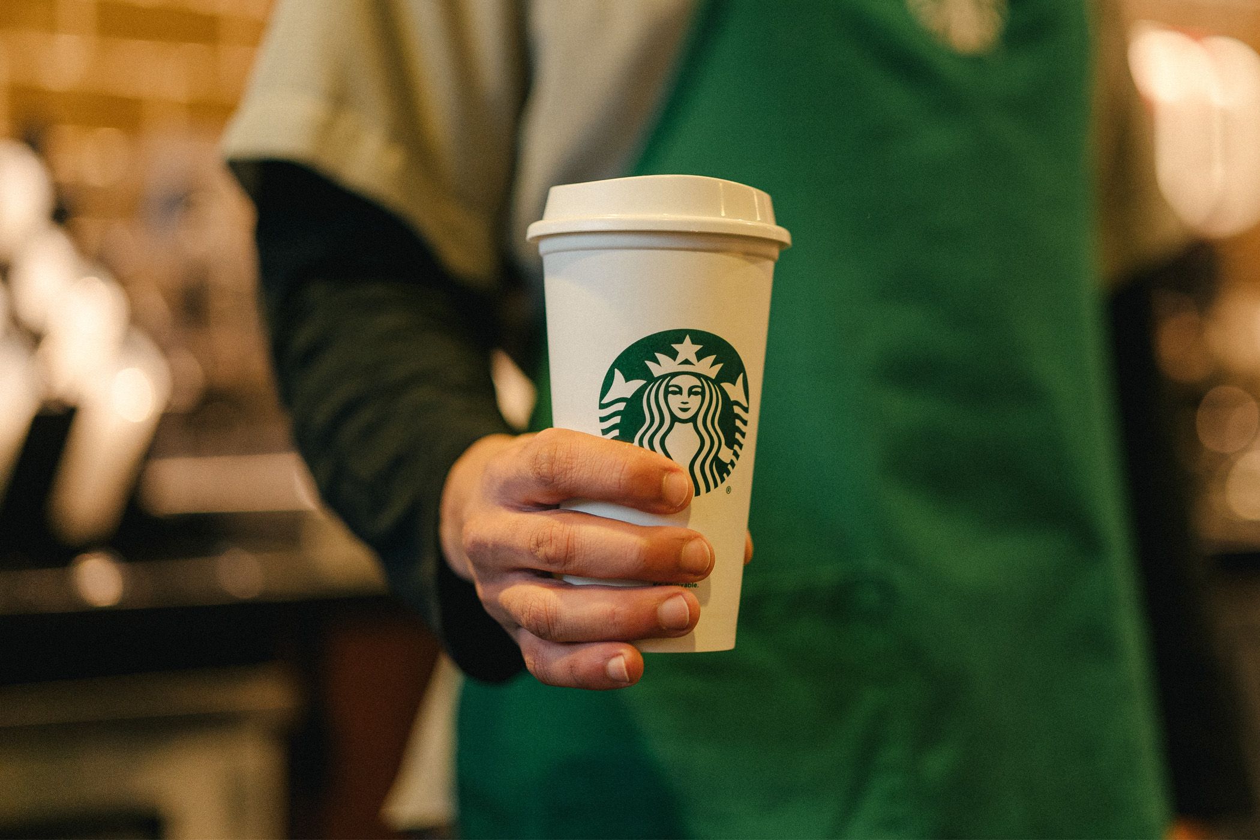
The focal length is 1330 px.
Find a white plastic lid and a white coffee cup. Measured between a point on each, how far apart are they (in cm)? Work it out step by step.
White plastic lid: at (659, 208), depth ≈ 45.9 cm
White coffee cup: at (664, 349), depth ≈ 45.7 cm
Difference across the image ≈ 4.9 cm
Depth difference = 45.9 − 45.7 = 0.2 cm
Total distance = √(difference across the image² + depth difference²) = √(4.9² + 0.2²) = 4.9 cm
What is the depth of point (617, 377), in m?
0.46
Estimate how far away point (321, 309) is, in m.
0.68
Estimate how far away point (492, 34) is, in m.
0.69
